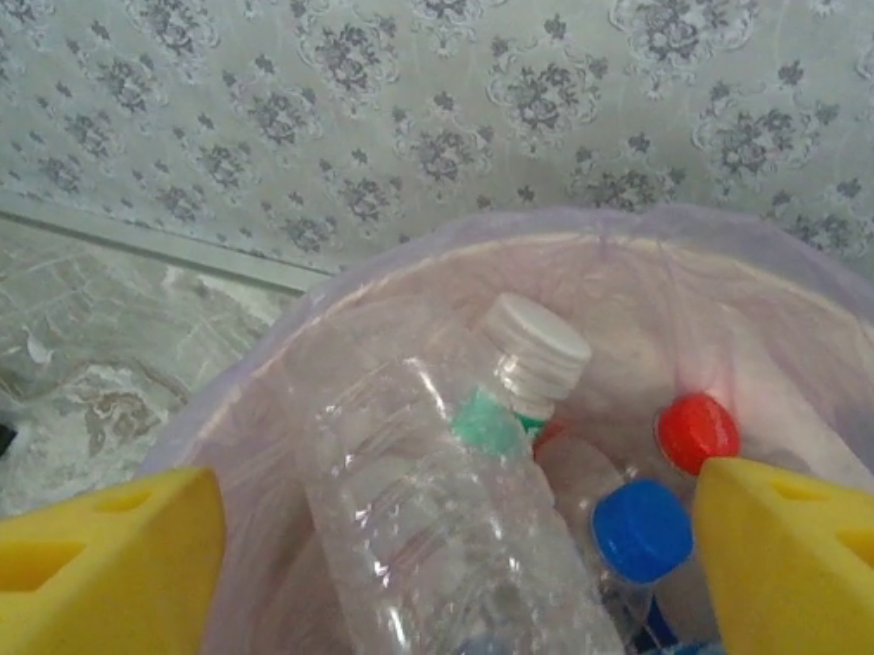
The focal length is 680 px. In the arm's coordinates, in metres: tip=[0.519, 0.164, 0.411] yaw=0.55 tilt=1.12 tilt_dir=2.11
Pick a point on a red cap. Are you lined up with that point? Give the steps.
Red cap: at (696, 432)
Going straight down, the gripper lands at: (451, 620)
Offset right in the picture ≈ 0.102 m
Offset up in the picture ≈ 0.080 m
Picture right, in the arm's axes = (cos(yaw), sin(yaw)) = (cos(0.55), sin(0.55)) = (0.853, 0.523)
Picture up, in the arm's axes = (-sin(yaw), cos(yaw)) = (-0.523, 0.853)
Move = offset right × picture right + offset up × picture up = 0.102 × (0.853, 0.523) + 0.080 × (-0.523, 0.853) = (0.045, 0.122) m
Target = tip + move = (0.519, 0.164) + (0.045, 0.122) = (0.564, 0.286) m
Length of the move = √(0.045² + 0.122²) = 0.130 m
Lined up (within 0.02 m)? 0.130 ≥ 0.02, so no
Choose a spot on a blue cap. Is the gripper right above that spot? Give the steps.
Blue cap: at (641, 531)
Going straight down, the gripper lands at: (451, 620)
Offset right in the picture ≈ 0.067 m
Offset up in the picture ≈ 0.036 m
Picture right, in the arm's axes = (cos(yaw), sin(yaw)) = (cos(0.55), sin(0.55)) = (0.853, 0.523)
Picture up, in the arm's axes = (-sin(yaw), cos(yaw)) = (-0.523, 0.853)
Move = offset right × picture right + offset up × picture up = 0.067 × (0.853, 0.523) + 0.036 × (-0.523, 0.853) = (0.038, 0.066) m
Target = tip + move = (0.519, 0.164) + (0.038, 0.066) = (0.557, 0.230) m
Length of the move = √(0.038² + 0.066²) = 0.076 m
Lined up (within 0.02 m)? 0.076 ≥ 0.02, so no
